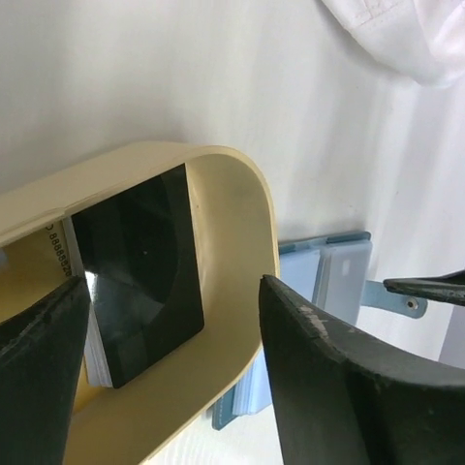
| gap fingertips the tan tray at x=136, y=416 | 5 centimetres |
